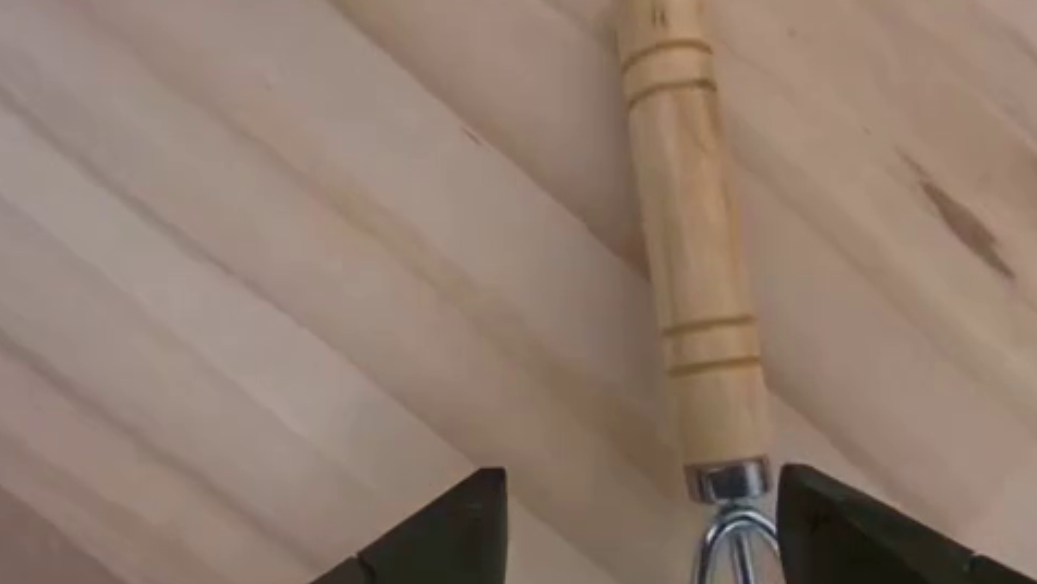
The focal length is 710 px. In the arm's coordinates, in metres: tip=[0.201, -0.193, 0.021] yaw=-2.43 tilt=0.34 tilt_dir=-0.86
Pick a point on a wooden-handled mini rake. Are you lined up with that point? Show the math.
Wooden-handled mini rake: pixel (691, 238)
Where the gripper would land: (630, 461)
Gap right in the image ≈ 0.008 m
Gap up in the image ≈ 0.042 m
Image right, in the arm's axes = (cos(yaw), sin(yaw)) = (cos(-2.43), sin(-2.43)) = (-0.757, -0.653)
Image up, in the arm's axes = (-sin(yaw), cos(yaw)) = (0.653, -0.757)
Move = gap right · image right + gap up · image up = 0.008 · (-0.757, -0.653) + 0.042 · (0.653, -0.757) = (0.021, -0.037) m
New position = tip + move = (0.201, -0.193) + (0.021, -0.037) = (0.222, -0.230) m
Distance to move = √(0.021² + (-0.037)²) = 0.043 m
Lined up (within 0.02 m)? 0.043 ≥ 0.02, so no
